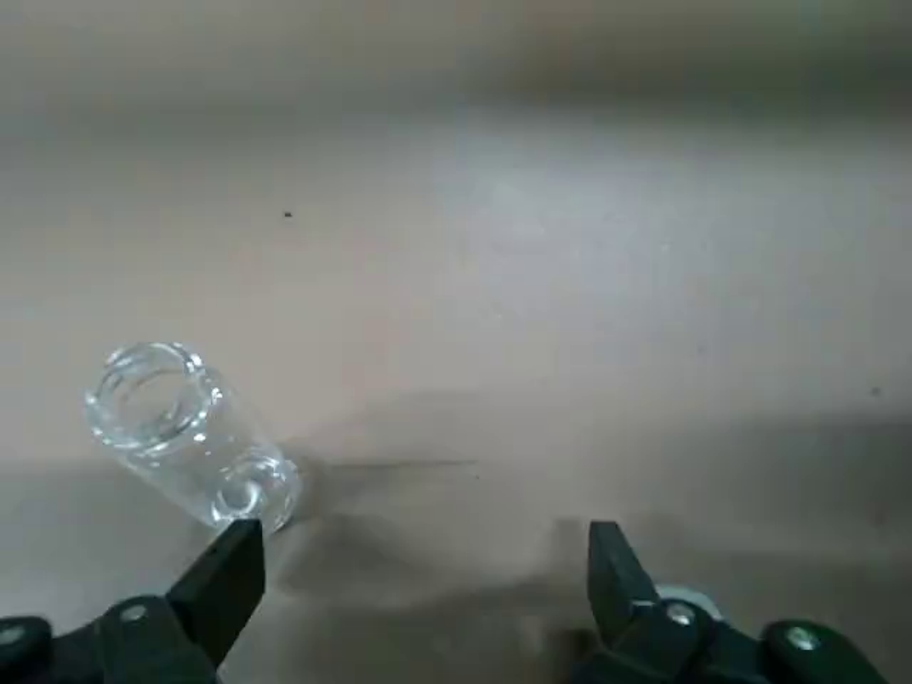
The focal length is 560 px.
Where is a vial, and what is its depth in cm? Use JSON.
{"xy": [166, 412], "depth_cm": 13.5}
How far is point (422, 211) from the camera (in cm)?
23.3
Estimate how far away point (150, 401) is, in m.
0.179
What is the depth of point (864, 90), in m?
0.277
